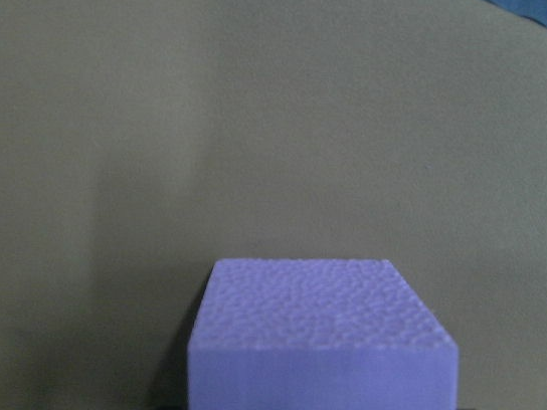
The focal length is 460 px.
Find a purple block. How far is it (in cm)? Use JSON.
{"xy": [294, 334], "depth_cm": 10.9}
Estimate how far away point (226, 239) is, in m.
0.160
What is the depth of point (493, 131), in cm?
15.7
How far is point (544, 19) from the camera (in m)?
0.153
